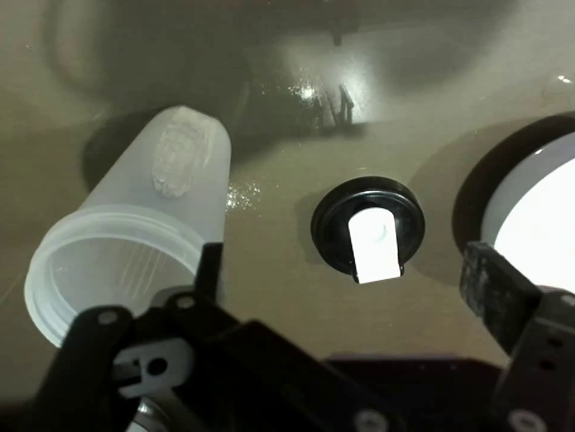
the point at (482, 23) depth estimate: 12.2in
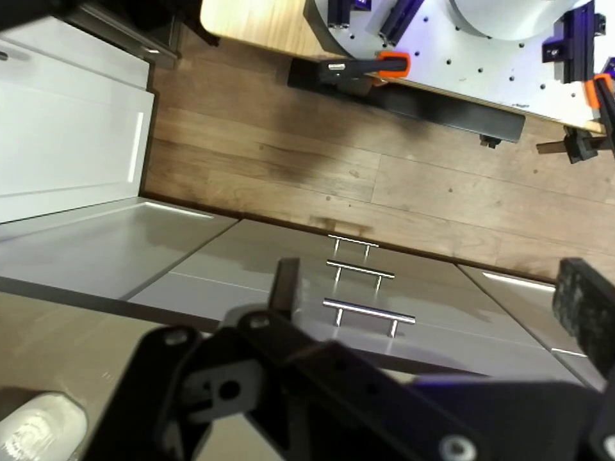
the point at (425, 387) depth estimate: 3.7in
